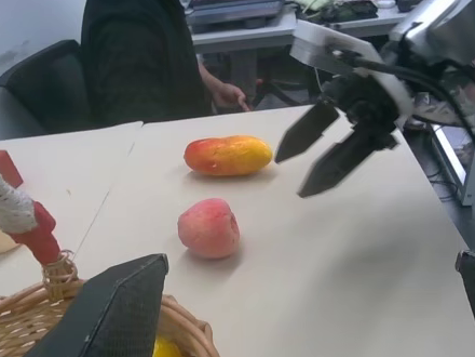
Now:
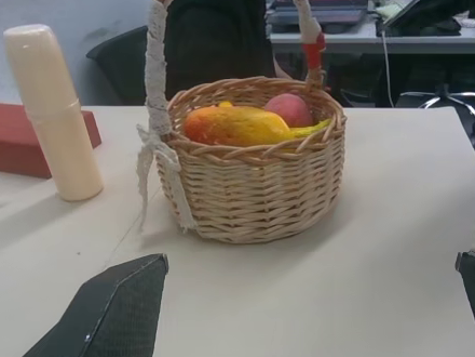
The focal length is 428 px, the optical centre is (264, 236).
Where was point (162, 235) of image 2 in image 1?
hidden
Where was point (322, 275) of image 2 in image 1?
[267, 298]
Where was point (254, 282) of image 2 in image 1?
[199, 319]
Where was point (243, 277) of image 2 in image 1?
[187, 314]
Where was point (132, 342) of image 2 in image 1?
on the gripper
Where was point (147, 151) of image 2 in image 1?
moved
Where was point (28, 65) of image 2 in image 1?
out of view
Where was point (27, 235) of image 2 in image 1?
out of view
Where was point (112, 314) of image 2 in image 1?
on the gripper
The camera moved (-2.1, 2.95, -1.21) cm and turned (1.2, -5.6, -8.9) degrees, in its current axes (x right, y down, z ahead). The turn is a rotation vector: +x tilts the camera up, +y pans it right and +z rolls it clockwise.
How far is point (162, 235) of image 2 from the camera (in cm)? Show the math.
Same point in image 1: hidden, so can't triangulate
Estimated depth ≈ 43.8 cm
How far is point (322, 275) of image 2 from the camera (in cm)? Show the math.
Same point in image 1: (267, 298)
Lens distortion: small
Corrected for the turn = (267, 298) rotated by (-1.2, 5.6, 8.9) degrees = (298, 310)
Shift in y = 310 - 275 = 35 px
Pixels from centre = 310 - 236 = 74 px
Depth = (focal length × move down - pixels from centre × move ahead) / shift = (428 × 2.95 - 74 × (-1.21)) / 35 = (1262.6 - (-89.54)) / 35 = 1352.14 / 35 = 38.6 cm
